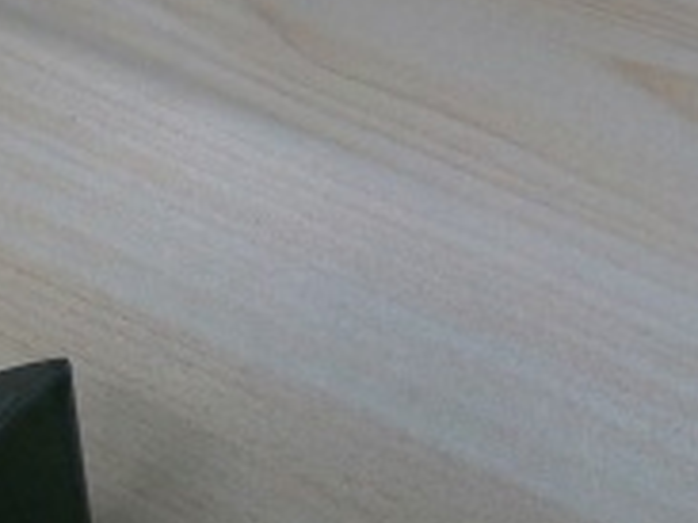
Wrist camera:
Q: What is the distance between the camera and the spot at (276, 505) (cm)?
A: 9.7
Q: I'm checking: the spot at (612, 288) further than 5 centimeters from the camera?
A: yes
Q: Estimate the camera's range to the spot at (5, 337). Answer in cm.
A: 11.2
